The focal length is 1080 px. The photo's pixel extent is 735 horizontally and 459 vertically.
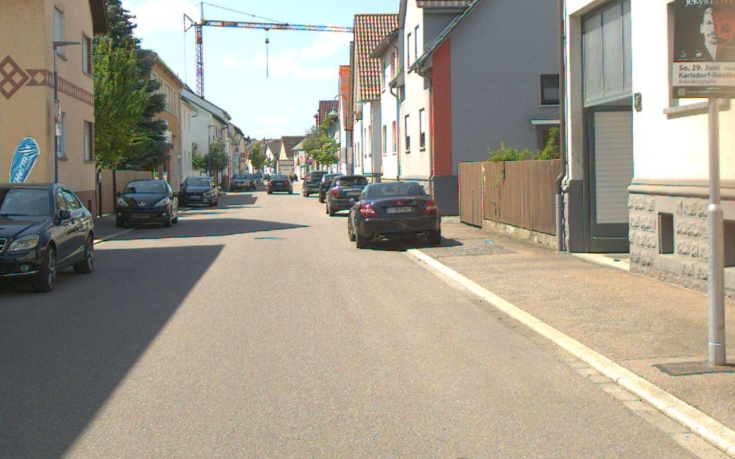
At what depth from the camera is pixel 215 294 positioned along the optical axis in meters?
13.8

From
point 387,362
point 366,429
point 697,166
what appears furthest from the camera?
point 697,166

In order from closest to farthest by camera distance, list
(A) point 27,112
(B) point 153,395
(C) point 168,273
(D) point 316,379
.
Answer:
(B) point 153,395 < (D) point 316,379 < (C) point 168,273 < (A) point 27,112

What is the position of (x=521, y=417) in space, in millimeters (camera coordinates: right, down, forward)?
(978, 1139, 7020)

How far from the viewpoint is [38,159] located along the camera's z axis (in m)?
23.8

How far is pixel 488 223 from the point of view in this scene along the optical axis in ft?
89.4

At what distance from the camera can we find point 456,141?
35.5 meters

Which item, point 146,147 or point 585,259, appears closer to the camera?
point 585,259

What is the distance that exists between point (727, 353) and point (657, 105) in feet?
20.9

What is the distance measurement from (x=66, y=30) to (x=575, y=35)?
58.3 ft

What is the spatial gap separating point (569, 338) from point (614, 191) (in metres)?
9.72

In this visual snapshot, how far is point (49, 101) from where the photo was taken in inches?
1114

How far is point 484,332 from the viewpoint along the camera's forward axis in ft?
35.3

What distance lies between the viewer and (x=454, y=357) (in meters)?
9.23

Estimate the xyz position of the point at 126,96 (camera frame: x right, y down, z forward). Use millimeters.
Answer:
(-9714, -5118, 42850)

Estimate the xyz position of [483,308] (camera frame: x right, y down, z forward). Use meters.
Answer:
(1.33, 0.86, 12.56)

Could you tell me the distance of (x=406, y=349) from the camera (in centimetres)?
957

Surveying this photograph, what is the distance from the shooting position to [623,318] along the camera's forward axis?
11.1m

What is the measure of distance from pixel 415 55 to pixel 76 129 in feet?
42.4

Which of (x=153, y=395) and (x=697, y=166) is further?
(x=697, y=166)

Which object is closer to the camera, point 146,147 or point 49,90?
point 49,90

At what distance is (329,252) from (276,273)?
14.6 ft

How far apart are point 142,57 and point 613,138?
3493cm
